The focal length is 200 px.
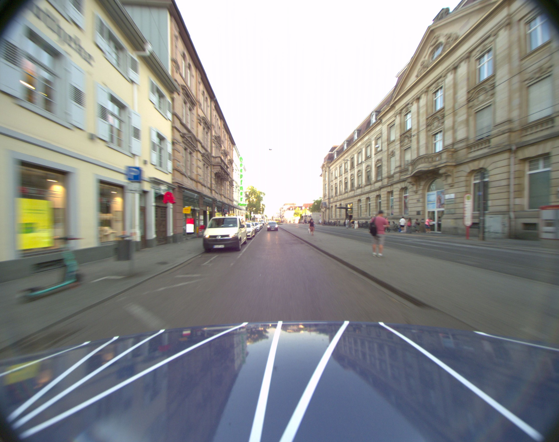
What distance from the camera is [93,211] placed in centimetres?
730

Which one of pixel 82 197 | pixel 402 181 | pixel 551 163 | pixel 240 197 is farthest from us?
pixel 240 197

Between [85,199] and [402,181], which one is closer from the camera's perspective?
[85,199]

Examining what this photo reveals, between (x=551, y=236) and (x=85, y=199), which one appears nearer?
(x=85, y=199)

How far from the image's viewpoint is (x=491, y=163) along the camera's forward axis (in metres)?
14.7

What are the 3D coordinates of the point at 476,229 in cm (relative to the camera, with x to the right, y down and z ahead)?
(1582, 47, 1588)

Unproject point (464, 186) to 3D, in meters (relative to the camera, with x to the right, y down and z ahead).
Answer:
(15.75, -3.17, 16.85)

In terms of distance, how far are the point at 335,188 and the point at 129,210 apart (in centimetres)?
4907

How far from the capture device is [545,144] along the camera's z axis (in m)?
12.0

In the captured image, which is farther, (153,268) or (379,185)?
(379,185)

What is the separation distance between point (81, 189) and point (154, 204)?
461 cm

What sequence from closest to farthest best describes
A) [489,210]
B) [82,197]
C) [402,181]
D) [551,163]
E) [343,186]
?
[82,197] → [551,163] → [489,210] → [402,181] → [343,186]

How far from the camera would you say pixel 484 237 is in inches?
571

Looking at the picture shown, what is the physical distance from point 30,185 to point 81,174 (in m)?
2.37

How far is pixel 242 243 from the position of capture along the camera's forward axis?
11726 mm

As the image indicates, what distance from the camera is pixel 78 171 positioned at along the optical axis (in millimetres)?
6714

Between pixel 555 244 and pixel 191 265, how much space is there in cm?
1614

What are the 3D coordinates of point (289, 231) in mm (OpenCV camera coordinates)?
(1246, 1079, 26925)

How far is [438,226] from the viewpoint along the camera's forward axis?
23.0 m

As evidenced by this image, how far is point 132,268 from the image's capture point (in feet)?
23.3

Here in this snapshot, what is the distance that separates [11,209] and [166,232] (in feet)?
26.0

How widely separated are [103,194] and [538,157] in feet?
84.6

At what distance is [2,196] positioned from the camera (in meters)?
4.80
